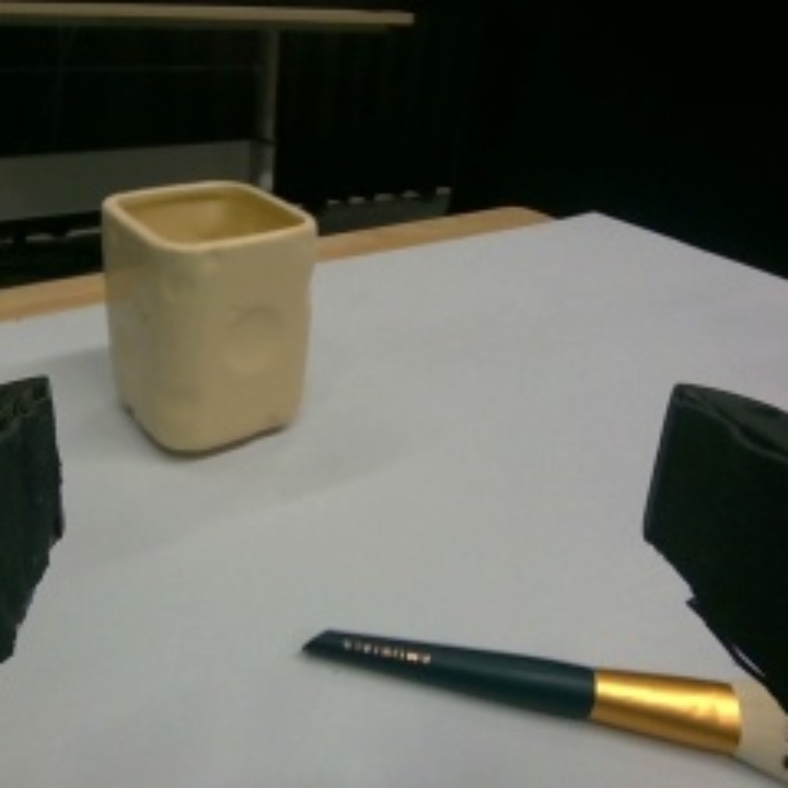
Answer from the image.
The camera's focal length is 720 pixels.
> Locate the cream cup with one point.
(208, 313)
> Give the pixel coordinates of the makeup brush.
(563, 694)
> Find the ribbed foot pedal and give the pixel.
Not in the image.
